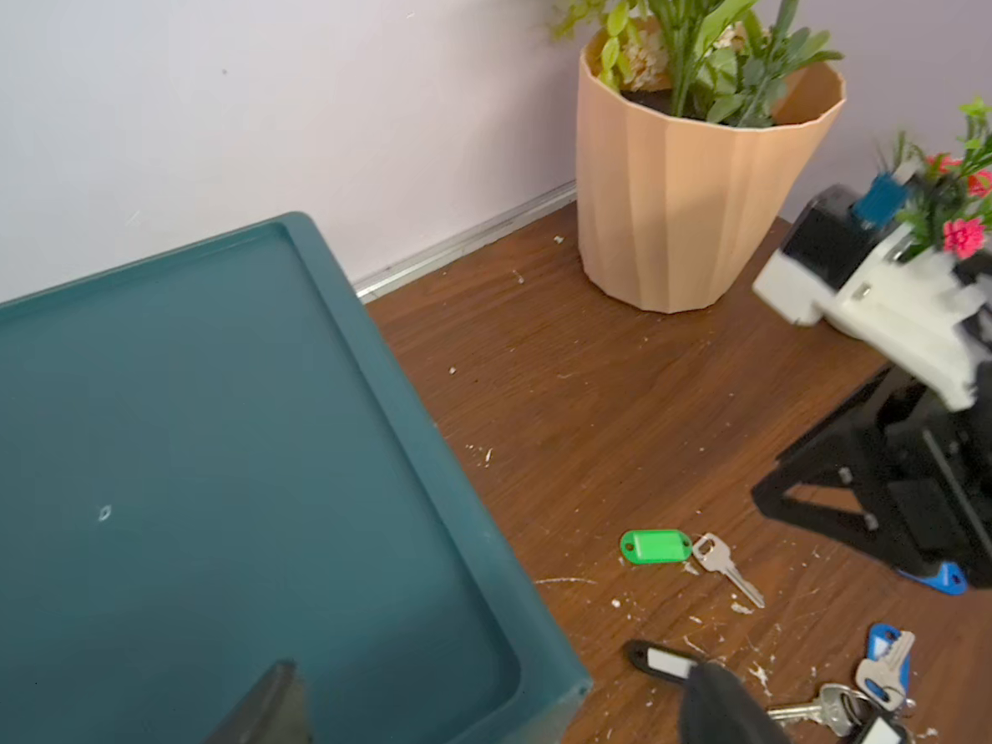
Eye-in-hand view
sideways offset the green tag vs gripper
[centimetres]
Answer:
It's 10.8 centimetres right.
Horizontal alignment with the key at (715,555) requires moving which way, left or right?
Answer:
Easy: right.
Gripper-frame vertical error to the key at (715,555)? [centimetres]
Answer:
Move the gripper 19.8 centimetres down.
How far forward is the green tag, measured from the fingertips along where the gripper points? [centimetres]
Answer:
22.4 centimetres along the approach axis.
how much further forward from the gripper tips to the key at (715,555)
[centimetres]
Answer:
Roughly 22.0 centimetres ahead of the tips.
